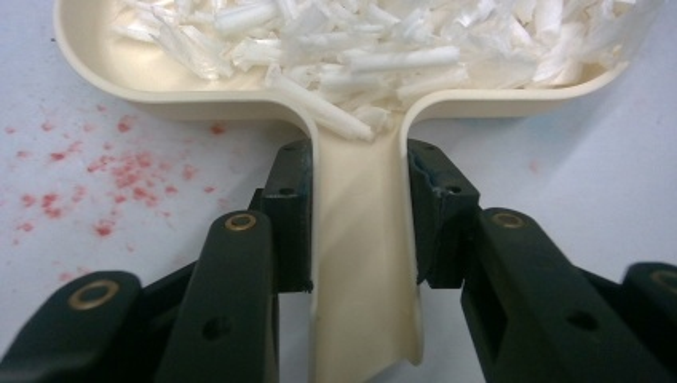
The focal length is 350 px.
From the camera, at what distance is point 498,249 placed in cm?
6.1

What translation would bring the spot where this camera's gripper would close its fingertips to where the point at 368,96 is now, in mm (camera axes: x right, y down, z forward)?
(4, -23, -7)

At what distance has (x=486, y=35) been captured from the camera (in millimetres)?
97

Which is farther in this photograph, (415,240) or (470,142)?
(470,142)

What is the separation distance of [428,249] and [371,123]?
41mm

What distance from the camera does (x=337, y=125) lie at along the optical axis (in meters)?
0.099

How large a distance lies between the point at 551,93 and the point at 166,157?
12.1 centimetres

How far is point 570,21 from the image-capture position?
0.343ft

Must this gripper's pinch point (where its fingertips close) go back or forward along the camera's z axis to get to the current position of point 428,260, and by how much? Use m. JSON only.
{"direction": "back", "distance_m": 0.030}

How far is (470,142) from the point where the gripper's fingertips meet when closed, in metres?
0.047

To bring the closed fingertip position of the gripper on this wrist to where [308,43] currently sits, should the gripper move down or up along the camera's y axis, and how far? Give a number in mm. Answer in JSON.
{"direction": "up", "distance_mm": 37}

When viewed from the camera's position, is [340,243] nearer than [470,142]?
Yes

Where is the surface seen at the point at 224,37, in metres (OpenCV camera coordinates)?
(-0.034, -0.047, 0.104)

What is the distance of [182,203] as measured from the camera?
0.119 metres

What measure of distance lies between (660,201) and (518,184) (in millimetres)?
52

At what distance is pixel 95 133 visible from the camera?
0.400 feet

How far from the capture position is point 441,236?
74mm

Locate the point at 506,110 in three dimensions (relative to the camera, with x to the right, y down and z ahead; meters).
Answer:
(0.048, -0.023, 0.098)

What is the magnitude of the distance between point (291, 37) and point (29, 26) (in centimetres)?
10.4

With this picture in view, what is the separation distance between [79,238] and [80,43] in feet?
0.209

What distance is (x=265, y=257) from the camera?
60 millimetres

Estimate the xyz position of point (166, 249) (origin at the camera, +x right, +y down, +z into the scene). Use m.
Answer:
(-0.058, 0.020, 0.117)

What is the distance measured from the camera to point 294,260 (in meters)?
0.075

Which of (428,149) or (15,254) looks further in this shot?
(15,254)

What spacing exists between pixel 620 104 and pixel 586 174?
3.0 cm
